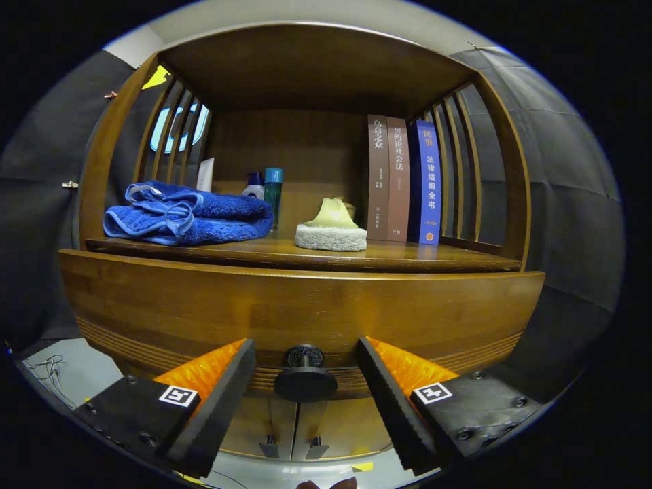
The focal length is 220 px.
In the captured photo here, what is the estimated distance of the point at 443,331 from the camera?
0.148 m

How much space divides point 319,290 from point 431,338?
0.342ft

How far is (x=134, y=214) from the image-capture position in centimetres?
17.3

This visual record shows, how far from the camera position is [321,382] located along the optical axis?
0.333ft

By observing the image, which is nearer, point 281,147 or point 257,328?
point 257,328

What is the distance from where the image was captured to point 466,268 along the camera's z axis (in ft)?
0.603

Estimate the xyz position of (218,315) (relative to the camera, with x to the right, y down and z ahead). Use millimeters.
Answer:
(-70, 53, 126)

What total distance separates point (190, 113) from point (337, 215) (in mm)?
454

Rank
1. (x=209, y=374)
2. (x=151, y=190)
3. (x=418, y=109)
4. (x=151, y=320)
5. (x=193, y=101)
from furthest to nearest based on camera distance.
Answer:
(x=418, y=109)
(x=193, y=101)
(x=151, y=190)
(x=151, y=320)
(x=209, y=374)

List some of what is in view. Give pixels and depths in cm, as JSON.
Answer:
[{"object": "drawer knob", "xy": [304, 380], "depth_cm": 10.1}]

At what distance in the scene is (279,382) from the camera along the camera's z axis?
0.100 meters

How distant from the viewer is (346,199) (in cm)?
50.3

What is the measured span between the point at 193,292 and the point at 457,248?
0.336 m

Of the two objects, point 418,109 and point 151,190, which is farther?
point 418,109

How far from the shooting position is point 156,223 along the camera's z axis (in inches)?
6.27

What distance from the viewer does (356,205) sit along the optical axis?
0.500m

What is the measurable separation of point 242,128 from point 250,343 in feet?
1.782

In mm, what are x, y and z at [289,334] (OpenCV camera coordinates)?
(-23, 67, 133)
